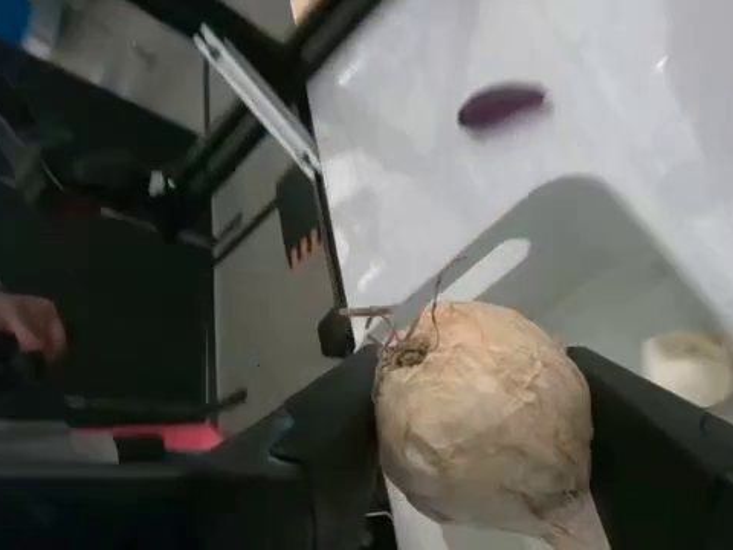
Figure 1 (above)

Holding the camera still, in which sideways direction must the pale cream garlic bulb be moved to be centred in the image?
left
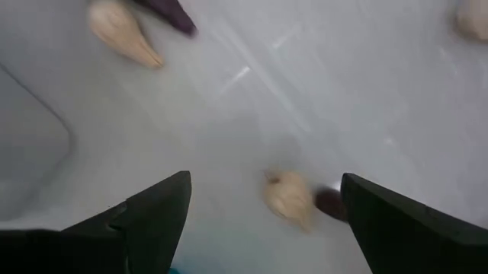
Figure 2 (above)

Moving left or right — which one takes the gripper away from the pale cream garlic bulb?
right
